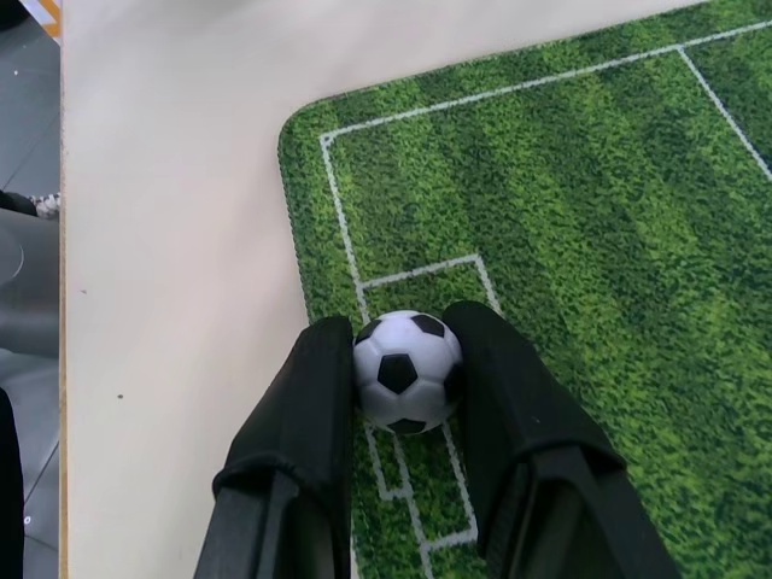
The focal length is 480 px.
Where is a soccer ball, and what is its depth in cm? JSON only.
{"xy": [408, 370], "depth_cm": 8.0}
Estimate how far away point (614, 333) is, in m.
0.107
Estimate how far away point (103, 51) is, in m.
0.163
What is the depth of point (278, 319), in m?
0.116
